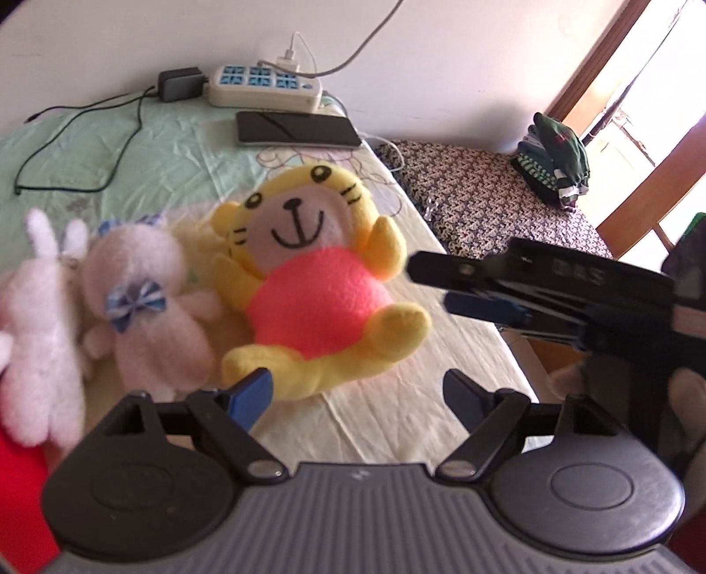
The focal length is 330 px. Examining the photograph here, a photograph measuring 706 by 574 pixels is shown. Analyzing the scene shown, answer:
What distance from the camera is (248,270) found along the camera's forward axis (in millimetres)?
219

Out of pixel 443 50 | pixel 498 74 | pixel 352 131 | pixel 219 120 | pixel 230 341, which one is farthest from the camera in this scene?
pixel 498 74

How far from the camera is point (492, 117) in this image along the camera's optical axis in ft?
2.68

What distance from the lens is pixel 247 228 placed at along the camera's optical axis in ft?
0.71

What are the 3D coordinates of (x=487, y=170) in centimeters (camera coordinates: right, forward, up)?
(33.7, 81.5, 33.6)

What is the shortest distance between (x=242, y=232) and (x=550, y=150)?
0.97m

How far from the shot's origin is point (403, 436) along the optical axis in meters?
0.24

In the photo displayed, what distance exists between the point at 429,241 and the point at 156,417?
337mm

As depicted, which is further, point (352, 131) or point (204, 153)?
point (352, 131)

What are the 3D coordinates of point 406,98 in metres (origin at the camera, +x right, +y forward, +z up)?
(0.096, 0.657, 0.445)

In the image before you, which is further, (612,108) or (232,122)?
(612,108)

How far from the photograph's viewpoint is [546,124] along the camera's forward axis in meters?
0.80

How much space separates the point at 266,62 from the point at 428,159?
17.74 inches

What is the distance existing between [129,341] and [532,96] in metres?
1.11

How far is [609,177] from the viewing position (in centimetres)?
131.5

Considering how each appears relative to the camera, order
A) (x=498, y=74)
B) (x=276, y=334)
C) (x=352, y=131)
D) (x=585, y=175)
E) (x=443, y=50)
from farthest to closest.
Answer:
(x=585, y=175)
(x=498, y=74)
(x=443, y=50)
(x=352, y=131)
(x=276, y=334)

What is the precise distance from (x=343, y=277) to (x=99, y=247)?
0.17 meters

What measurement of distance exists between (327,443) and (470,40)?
2.640 ft

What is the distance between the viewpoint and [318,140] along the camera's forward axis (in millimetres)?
396

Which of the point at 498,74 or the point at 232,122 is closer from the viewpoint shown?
the point at 232,122

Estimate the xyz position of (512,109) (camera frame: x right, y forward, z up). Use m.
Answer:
(0.449, 0.811, 0.556)

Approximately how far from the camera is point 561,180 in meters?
0.81

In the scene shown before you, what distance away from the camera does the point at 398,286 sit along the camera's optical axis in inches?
12.50
